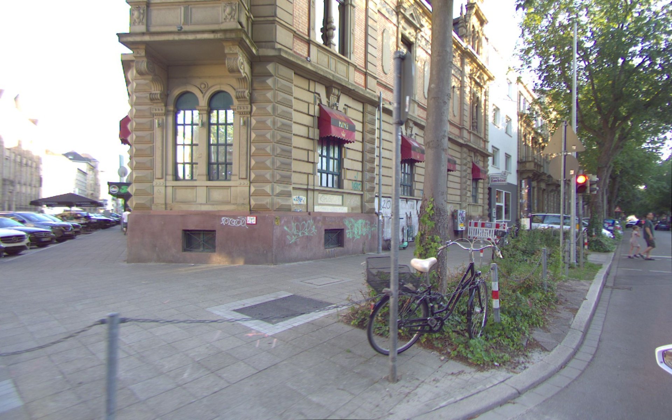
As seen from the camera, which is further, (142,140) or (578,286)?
(142,140)

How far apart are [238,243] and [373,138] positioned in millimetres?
6029

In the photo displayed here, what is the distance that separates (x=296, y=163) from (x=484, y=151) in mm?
15798

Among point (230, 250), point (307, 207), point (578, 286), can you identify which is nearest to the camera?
point (578, 286)

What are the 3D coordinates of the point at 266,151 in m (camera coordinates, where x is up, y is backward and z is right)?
(1.46, -8.55, -1.80)

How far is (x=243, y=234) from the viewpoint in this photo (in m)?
8.58

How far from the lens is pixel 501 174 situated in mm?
22455

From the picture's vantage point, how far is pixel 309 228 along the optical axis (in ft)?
31.3

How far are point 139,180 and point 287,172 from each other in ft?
12.5

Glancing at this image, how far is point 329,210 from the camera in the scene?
10.2 m

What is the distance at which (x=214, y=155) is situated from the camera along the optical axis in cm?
885

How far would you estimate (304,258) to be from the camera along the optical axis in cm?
937

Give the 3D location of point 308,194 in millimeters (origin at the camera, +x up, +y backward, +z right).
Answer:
(502, -9718, -851)

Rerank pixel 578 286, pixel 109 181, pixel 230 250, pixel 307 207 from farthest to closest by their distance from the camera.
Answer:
pixel 109 181, pixel 307 207, pixel 230 250, pixel 578 286

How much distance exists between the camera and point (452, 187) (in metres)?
18.2

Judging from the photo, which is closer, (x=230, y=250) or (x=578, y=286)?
(x=578, y=286)

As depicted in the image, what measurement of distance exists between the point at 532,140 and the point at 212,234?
1375 inches

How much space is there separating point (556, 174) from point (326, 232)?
6.11m

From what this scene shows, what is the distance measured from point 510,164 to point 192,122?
2591 cm

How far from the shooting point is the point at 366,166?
11702 millimetres

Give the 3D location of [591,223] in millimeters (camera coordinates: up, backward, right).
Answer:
(-503, -16841, 12372)

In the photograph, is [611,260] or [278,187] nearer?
[278,187]

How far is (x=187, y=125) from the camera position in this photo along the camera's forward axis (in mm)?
8887
